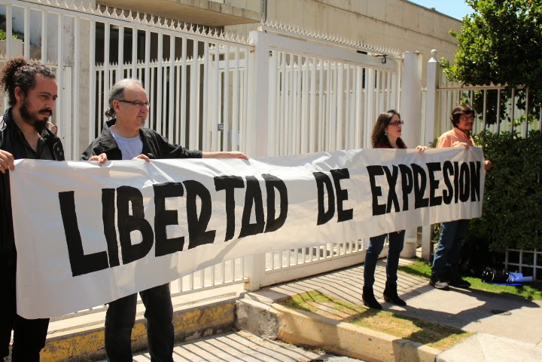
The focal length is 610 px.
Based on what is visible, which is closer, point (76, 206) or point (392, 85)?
point (76, 206)

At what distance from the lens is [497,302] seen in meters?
6.20

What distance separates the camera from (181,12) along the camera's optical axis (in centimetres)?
1475

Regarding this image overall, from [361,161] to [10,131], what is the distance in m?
3.21

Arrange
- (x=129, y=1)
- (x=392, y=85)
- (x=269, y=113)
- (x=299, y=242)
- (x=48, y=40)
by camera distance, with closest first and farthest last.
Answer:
(x=299, y=242)
(x=269, y=113)
(x=392, y=85)
(x=48, y=40)
(x=129, y=1)

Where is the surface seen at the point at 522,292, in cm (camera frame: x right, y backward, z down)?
(270, -655, 120)

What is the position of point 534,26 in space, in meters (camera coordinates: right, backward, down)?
(3.03, -7.02, -1.78)

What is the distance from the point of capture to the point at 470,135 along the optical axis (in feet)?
22.8

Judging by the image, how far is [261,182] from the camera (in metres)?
4.60

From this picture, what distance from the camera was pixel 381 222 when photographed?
18.3ft

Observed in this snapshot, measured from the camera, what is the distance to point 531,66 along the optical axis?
699 centimetres

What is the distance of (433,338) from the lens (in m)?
4.80

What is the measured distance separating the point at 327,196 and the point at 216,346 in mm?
1562

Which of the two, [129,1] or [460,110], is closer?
[460,110]

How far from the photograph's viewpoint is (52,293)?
3.20 metres

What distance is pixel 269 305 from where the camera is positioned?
18.1 ft

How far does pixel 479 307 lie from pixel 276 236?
8.18ft

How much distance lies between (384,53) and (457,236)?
2.48 meters

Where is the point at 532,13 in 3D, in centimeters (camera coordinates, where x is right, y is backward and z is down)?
(305, -709, -195)

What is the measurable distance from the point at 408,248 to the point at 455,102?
2013 millimetres

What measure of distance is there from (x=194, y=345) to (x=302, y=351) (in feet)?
2.95

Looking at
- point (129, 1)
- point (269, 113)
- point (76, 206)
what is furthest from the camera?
point (129, 1)
